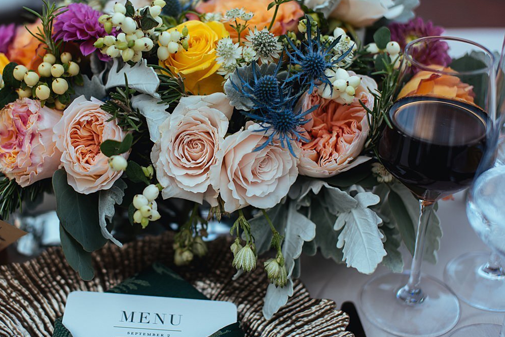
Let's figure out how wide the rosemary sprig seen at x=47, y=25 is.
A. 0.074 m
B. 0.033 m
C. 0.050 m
B
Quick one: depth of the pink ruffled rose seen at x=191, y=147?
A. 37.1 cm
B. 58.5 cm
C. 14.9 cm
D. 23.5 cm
B
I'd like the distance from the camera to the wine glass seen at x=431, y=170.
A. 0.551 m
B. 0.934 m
A
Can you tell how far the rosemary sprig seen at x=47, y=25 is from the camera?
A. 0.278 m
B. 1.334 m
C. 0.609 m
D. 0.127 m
C
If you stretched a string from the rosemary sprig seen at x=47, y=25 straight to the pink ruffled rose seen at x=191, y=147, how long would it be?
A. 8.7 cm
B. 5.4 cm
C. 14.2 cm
C
